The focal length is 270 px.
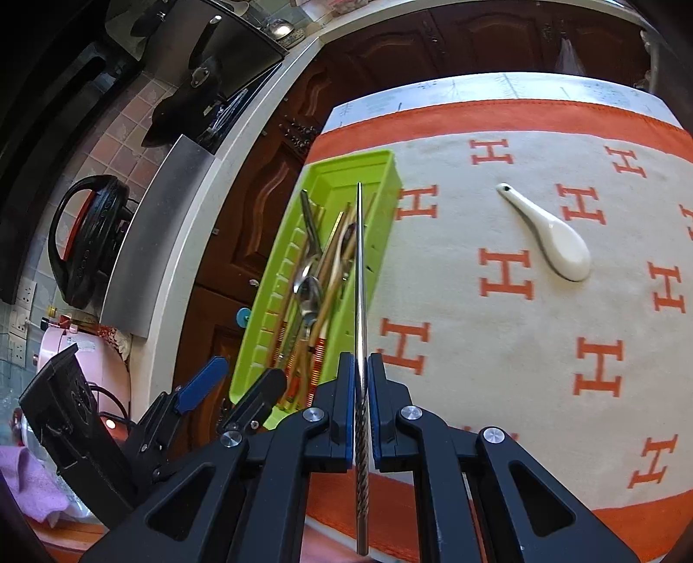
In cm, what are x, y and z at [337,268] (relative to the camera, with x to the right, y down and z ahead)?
(-2.2, -2.9, 27.1)

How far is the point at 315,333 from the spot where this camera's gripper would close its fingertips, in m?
0.133

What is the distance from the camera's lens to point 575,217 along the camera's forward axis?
0.176 metres

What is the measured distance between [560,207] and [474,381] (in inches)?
7.09

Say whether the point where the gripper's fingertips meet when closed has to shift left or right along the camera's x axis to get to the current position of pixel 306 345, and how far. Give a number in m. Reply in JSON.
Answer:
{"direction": "left", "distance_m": 0.052}

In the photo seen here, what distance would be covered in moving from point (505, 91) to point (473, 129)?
118mm

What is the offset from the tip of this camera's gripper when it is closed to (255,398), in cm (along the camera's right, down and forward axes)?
(-6.0, 2.2, 0.7)

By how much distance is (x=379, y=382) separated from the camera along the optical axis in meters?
0.098

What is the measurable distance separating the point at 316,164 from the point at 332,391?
29.4 centimetres

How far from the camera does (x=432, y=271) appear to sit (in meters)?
0.236

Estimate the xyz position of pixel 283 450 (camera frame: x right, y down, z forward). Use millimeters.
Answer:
(-21, 43, 63)

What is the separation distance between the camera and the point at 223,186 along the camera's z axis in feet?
1.235

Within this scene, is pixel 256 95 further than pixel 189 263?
Yes

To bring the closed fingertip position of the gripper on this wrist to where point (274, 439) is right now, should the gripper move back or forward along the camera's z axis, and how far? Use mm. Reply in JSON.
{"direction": "back", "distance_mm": 62}

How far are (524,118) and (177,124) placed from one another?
75.1 centimetres

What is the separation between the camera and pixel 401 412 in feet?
0.262

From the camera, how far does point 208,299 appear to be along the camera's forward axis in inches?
15.48

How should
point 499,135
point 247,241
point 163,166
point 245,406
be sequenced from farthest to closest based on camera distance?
point 247,241
point 163,166
point 499,135
point 245,406

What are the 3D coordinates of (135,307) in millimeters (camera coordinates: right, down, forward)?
(-347, 16, 305)

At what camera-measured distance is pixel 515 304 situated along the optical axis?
190mm

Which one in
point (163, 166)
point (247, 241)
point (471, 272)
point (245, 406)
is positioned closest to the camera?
point (245, 406)

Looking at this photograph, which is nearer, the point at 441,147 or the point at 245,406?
the point at 245,406

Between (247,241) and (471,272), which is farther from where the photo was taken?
(247,241)

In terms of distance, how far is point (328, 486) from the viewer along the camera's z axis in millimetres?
214

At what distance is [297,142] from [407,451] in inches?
25.31

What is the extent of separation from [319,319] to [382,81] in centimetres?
88.3

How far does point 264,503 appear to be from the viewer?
1.76 inches
